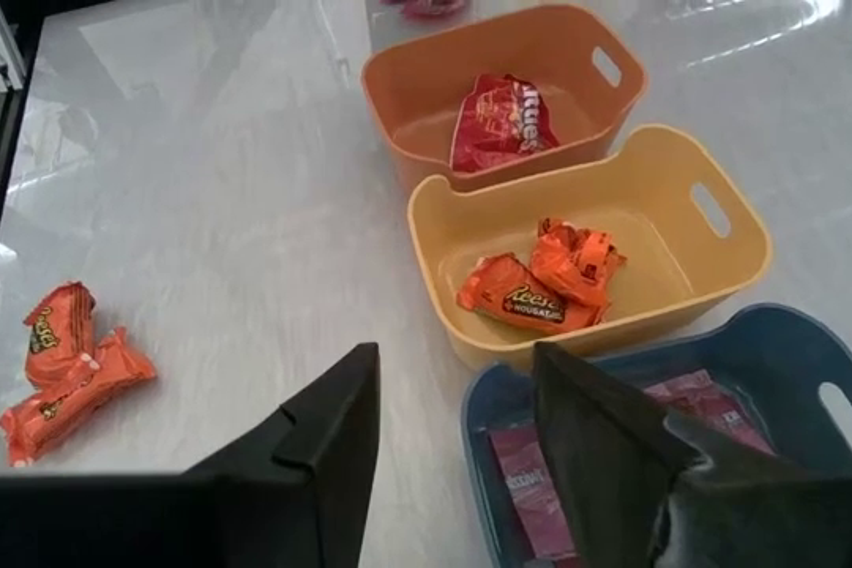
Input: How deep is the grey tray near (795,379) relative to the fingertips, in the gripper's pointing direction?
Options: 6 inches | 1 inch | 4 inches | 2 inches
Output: 4 inches
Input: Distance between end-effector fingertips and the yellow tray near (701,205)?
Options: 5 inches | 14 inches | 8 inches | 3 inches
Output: 8 inches
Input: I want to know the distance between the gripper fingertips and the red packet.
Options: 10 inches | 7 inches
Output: 10 inches
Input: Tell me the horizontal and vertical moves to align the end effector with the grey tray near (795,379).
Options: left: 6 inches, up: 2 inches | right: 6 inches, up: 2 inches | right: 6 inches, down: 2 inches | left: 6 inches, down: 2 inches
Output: right: 6 inches, down: 2 inches
